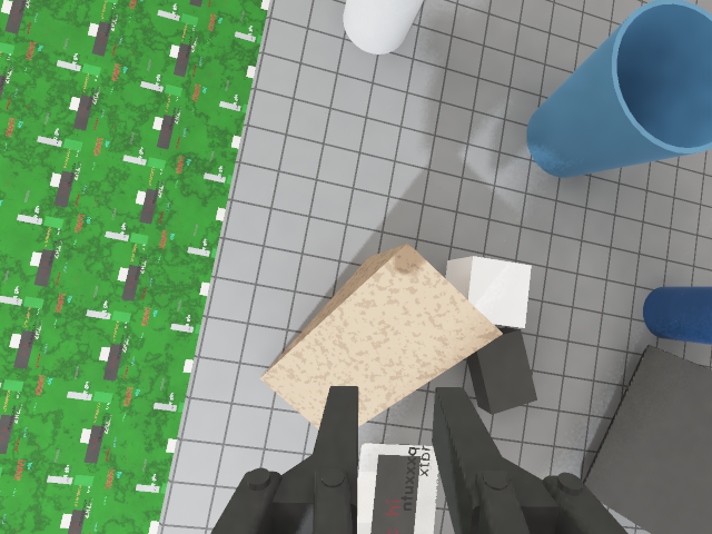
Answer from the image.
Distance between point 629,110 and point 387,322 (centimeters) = 16.1 cm
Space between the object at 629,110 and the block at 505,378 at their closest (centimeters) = 11.3 cm
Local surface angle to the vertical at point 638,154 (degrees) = 8°
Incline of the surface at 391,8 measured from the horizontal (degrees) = 90°
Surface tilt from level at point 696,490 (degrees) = 41°
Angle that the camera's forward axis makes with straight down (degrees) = 11°
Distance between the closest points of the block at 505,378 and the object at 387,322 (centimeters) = 2.3 cm
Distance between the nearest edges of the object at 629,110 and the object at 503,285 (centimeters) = 7.5 cm
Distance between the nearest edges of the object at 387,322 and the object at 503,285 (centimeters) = 0.5 cm
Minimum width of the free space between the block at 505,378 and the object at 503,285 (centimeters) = 0.5 cm
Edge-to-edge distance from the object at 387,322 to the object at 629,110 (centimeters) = 12.4 cm
